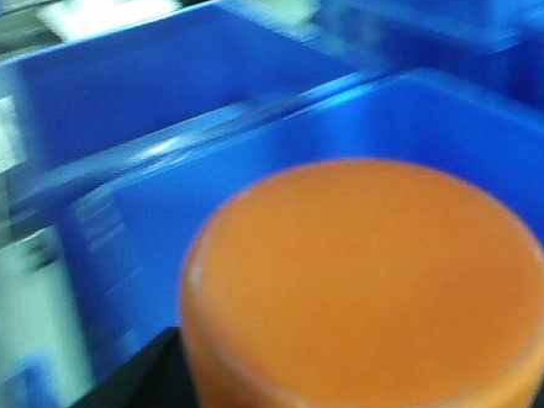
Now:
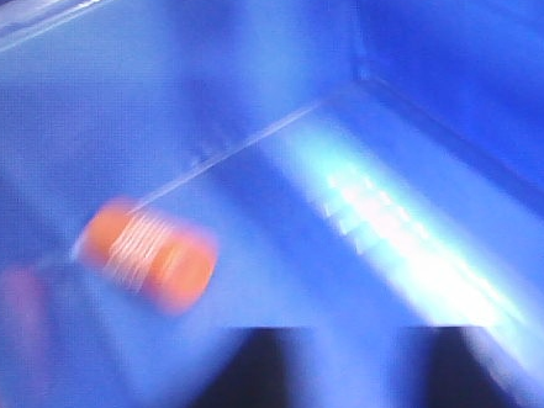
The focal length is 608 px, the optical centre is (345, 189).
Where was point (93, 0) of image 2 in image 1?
[207, 146]
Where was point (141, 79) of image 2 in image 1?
hidden
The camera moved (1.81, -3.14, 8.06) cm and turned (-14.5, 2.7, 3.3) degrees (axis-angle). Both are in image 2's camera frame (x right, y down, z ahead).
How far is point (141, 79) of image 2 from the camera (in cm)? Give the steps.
Same point in image 1: hidden, so can't triangulate
Depth ~ 41.8 cm
